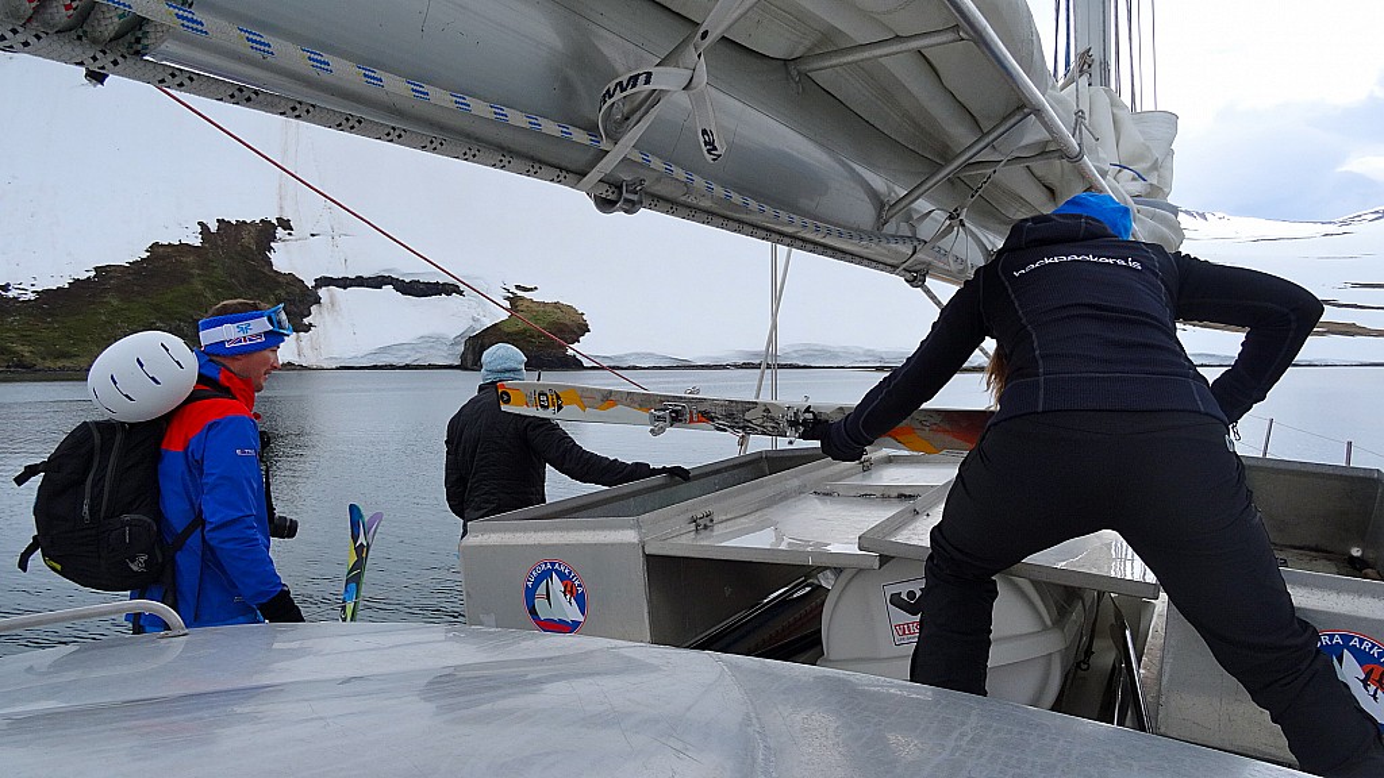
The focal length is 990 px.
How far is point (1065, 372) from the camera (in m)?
1.968
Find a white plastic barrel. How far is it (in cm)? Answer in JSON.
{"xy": [1015, 634], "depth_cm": 233.7}
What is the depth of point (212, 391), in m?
2.554
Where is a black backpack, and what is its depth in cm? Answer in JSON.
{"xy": [106, 504], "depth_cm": 236.7}
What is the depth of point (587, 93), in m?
2.118
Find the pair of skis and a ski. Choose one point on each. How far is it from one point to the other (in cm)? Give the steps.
Pair of skis: pixel (357, 558), depth ≈ 325.1 cm
Ski: pixel (731, 413), depth ≈ 286.1 cm
Offset in the image plane ≈ 130.4 cm
Depth offset = 325.1 - 286.1 = 39.0 cm
Total distance = √(offset in the image plane² + depth offset²) = √(130.4² + 39.0²) = 136.1 cm
